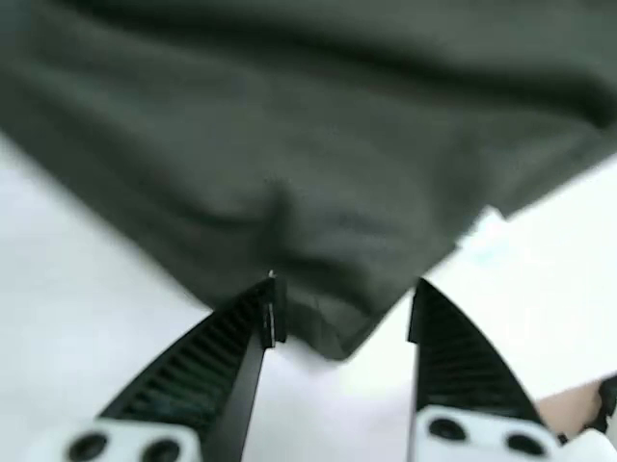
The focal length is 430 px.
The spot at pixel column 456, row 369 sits nine centimetres from the camera.
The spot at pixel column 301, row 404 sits twenty centimetres from the camera.
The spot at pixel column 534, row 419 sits eight centimetres from the camera.
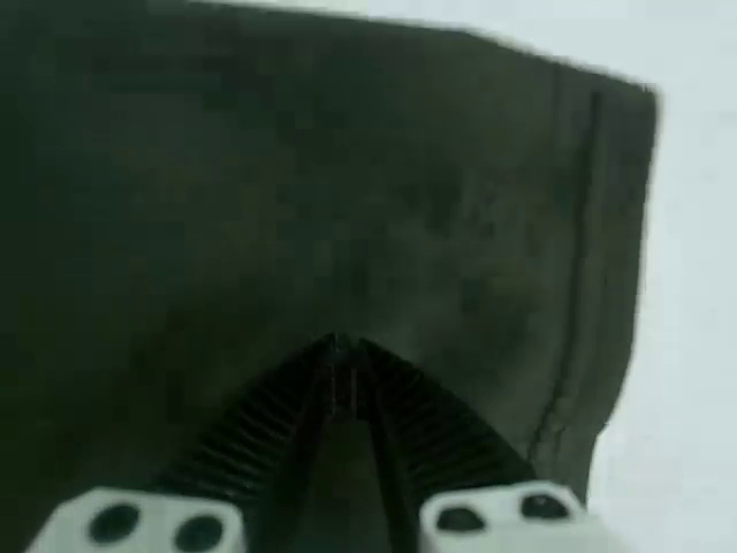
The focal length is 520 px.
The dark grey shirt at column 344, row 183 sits sixteen centimetres from the camera.
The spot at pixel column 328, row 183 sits sixteen centimetres from the camera.
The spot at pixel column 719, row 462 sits twenty-three centimetres from the camera.
